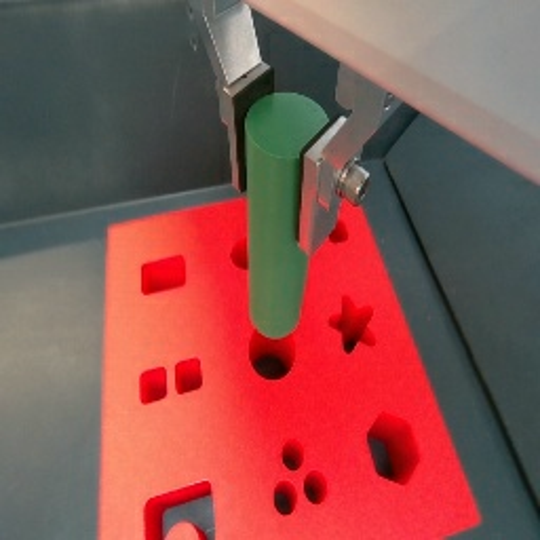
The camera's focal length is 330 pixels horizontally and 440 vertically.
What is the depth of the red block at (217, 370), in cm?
24.1
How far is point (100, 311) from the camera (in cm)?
31.1
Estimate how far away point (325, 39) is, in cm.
7.7
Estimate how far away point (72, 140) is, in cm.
32.1
